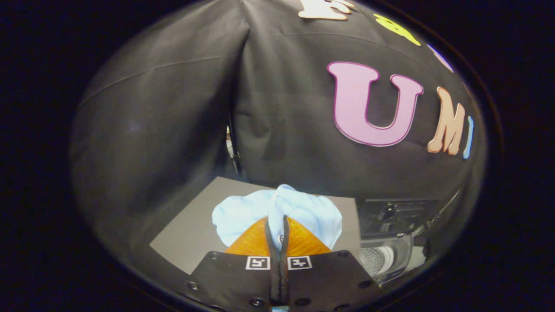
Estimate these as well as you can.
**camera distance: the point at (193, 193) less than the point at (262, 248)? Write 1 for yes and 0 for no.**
0

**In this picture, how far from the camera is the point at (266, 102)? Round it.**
41 cm or so.

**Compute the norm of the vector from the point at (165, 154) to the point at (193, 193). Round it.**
About 15 cm.

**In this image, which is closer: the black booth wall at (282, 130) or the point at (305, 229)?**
That's the point at (305, 229).

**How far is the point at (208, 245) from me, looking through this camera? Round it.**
Around 18 cm.

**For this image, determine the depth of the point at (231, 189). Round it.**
32 cm.

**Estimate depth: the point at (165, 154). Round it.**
It's about 25 cm away.

